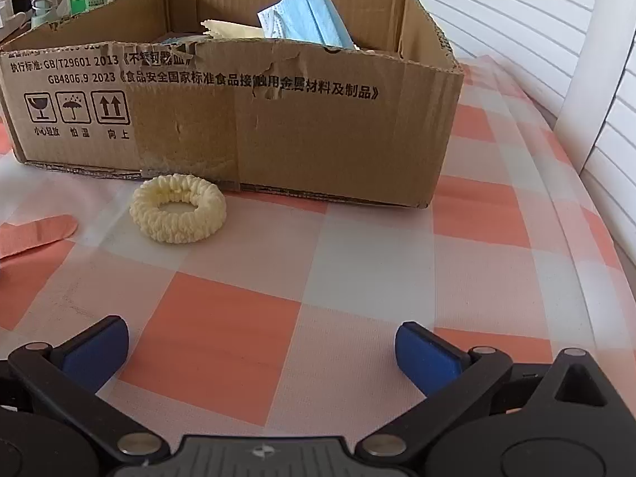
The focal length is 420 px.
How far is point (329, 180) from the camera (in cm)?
20.0
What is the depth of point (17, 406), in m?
0.074
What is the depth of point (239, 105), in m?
0.182
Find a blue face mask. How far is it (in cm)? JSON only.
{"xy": [306, 14], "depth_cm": 23.0}
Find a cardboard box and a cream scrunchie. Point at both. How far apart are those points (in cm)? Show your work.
Cardboard box: pixel (92, 97), depth: about 19.5 cm
Cream scrunchie: pixel (164, 226), depth: about 18.7 cm
Difference across the image: about 7.9 cm
Depth difference = 19.5 - 18.7 = 0.8 cm
Straight-line distance = sqrt(difference across the image^2 + depth difference^2) = sqrt(7.9^2 + 0.8^2) = 7.9 cm
